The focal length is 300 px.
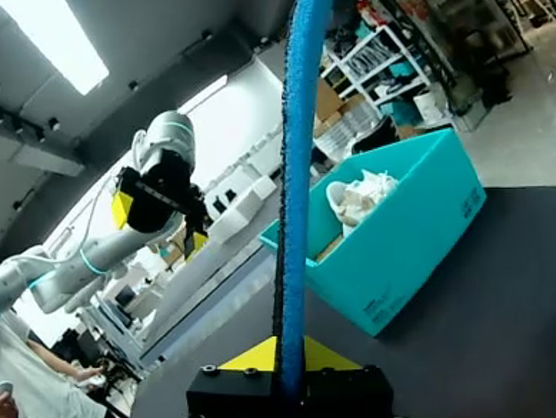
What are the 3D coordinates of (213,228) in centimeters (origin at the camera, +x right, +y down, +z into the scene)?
(-45.3, 13.3, 207.9)

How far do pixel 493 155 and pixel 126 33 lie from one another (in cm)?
410.8

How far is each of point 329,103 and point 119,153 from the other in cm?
340.8

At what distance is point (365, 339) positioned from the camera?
37.3 cm

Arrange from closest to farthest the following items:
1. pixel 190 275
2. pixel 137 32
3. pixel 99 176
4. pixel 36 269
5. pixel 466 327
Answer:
pixel 466 327
pixel 36 269
pixel 190 275
pixel 137 32
pixel 99 176

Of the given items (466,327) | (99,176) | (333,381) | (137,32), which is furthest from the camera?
(99,176)

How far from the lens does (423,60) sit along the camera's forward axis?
8.670ft

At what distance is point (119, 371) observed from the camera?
369.1 cm

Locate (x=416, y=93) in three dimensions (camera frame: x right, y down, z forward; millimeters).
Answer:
(1629, -1399, 3129)

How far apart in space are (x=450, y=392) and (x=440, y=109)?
329.4 centimetres

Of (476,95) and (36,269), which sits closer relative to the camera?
(36,269)

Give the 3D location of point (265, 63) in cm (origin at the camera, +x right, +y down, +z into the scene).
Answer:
(-24.1, -251.0, 476.7)

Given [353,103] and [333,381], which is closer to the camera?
[333,381]

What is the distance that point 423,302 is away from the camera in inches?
13.71

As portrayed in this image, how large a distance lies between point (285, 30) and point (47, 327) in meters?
6.425

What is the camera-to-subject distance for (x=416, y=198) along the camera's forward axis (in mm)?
369

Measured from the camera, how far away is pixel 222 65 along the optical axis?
463.6cm

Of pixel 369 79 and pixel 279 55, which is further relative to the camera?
pixel 279 55

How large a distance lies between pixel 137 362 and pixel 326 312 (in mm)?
1997

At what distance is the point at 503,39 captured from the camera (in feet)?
10.436

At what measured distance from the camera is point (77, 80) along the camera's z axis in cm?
178.6

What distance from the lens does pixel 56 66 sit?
4.714 feet

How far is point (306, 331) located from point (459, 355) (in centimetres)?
28.9
